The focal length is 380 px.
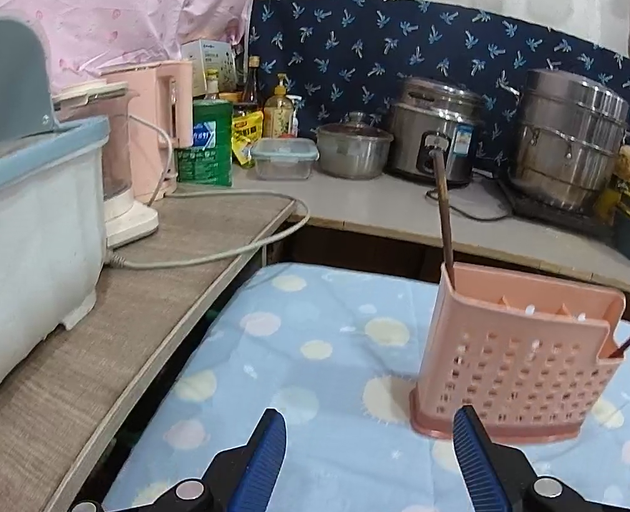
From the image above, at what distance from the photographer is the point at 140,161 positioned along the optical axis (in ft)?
1.916

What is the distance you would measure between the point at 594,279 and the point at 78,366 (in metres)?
0.797

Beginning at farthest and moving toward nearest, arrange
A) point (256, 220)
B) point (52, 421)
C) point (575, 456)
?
point (256, 220) > point (575, 456) > point (52, 421)

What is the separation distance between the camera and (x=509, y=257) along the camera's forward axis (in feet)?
2.021

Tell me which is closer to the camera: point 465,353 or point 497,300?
point 465,353

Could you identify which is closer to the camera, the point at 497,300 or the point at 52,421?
the point at 52,421

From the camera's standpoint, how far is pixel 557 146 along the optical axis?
69.9cm

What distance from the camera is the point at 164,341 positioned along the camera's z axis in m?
0.322

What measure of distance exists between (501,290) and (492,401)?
0.097 meters

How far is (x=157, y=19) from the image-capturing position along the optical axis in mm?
694

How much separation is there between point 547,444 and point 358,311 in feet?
0.922

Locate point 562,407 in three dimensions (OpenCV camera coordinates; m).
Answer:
(0.225, 0.133, 0.276)

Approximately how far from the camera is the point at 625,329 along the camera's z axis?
0.472 m

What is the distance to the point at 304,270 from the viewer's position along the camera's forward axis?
1.904ft

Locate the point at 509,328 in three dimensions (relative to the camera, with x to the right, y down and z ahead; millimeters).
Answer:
(140, 50, 248)

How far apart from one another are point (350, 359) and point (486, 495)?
0.336 metres

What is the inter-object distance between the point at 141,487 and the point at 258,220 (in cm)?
40.5

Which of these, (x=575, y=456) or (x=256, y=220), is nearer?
(x=575, y=456)

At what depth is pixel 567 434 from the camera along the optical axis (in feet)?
0.955

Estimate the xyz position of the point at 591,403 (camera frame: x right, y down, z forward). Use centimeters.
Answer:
(26.3, 13.5, 27.6)

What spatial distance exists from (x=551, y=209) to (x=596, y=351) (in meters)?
0.635

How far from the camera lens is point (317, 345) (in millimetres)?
420

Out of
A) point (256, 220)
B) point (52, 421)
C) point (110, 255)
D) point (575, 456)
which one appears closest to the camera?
point (52, 421)
